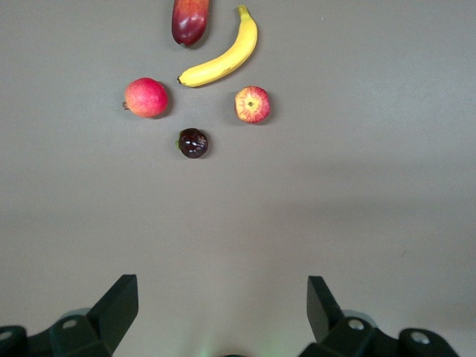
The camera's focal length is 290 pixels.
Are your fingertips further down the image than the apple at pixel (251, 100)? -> Yes.
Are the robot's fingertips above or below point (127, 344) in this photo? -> Above.
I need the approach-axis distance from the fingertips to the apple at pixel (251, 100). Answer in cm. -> Roughly 38.8 cm.
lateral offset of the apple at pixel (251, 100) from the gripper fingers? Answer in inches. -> 1.2 in right.
